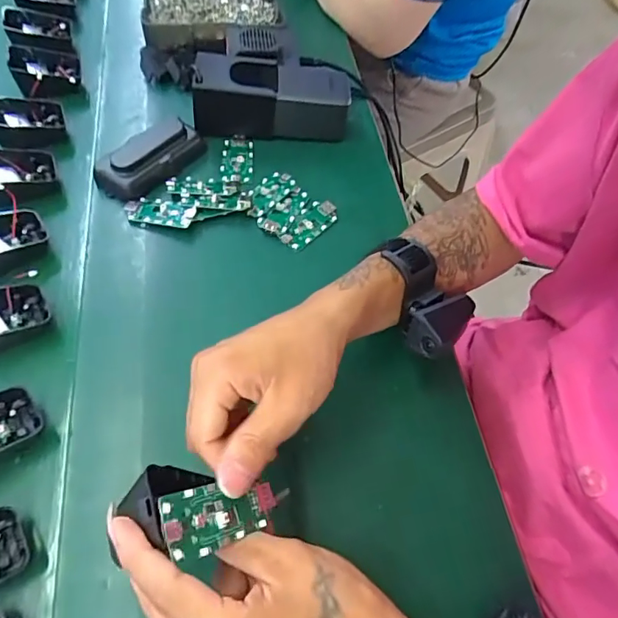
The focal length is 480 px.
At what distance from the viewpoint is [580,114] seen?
12.42 inches

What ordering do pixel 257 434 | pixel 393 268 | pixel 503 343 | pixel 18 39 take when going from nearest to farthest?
pixel 257 434
pixel 393 268
pixel 503 343
pixel 18 39

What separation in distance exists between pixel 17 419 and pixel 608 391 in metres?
0.450

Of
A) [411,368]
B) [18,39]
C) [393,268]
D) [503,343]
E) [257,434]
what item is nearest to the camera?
[257,434]

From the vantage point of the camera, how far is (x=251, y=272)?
434 mm

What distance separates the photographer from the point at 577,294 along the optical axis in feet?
1.392

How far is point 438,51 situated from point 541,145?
0.480 m

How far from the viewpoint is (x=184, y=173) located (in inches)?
18.33

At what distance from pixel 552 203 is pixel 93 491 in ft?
1.233

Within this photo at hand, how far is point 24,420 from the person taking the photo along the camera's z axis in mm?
339

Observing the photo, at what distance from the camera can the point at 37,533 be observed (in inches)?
12.65

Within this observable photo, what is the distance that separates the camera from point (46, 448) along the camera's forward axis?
346mm

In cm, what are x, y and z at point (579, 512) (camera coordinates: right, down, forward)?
(21.3, 16.0, 37.9)

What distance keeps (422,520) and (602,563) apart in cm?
16.3

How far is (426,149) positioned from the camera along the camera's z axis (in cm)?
92.3

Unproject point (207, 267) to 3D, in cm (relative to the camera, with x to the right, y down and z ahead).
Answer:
(-9.1, -3.7, 42.7)

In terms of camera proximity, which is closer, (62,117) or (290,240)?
(290,240)

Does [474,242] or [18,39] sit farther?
[18,39]

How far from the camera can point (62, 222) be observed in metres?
0.450

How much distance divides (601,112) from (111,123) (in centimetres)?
44.3

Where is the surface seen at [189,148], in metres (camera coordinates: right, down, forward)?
(-0.117, -0.157, 0.472)

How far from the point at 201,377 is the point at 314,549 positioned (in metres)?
0.110

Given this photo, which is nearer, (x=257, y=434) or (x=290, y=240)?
(x=257, y=434)
